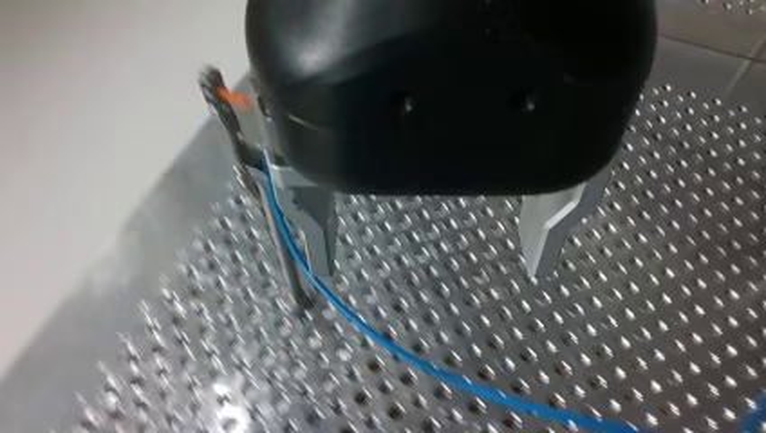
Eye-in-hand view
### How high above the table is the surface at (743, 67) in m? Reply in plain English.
Relative to the table, the height of the surface at (743, 67) is 0.000 m.

